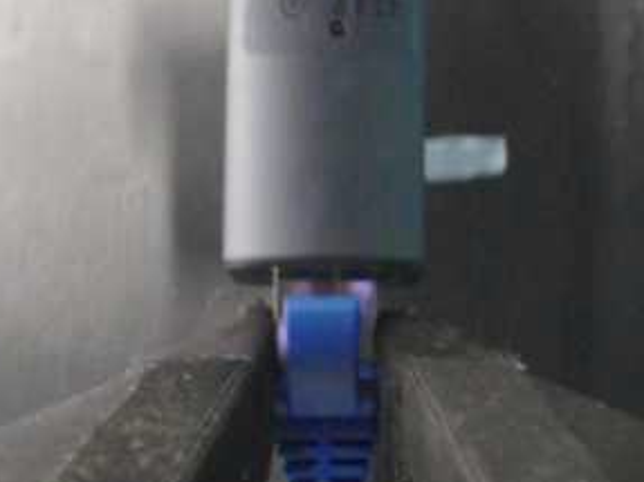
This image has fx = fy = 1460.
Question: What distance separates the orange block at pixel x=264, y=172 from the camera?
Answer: I can't find the orange block in this picture.

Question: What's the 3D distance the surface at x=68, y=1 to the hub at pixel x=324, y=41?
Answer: approx 10.4 cm

